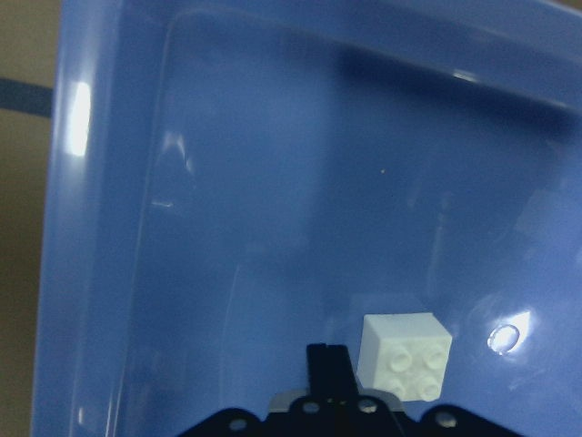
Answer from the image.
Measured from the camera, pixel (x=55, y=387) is 0.143 meters away.
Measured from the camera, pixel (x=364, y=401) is 0.114 meters away.
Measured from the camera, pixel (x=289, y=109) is 0.154 meters away.
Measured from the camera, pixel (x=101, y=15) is 0.110 meters away.
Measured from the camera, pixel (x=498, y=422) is 0.224 meters away.
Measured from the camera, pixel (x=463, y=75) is 0.161 meters away.
